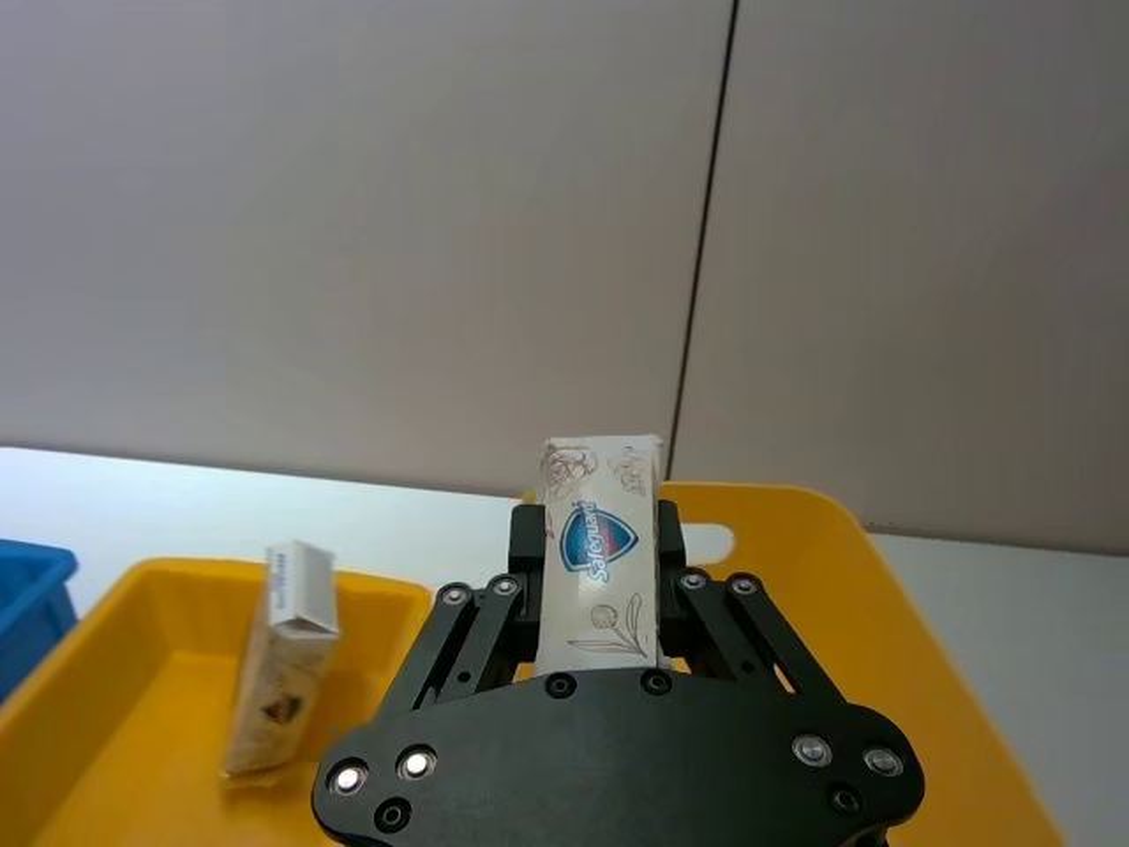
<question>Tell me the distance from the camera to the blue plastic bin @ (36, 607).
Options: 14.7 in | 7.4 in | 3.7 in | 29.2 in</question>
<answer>14.7 in</answer>
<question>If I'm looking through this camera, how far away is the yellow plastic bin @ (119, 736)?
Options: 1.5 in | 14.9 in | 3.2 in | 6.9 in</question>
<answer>14.9 in</answer>
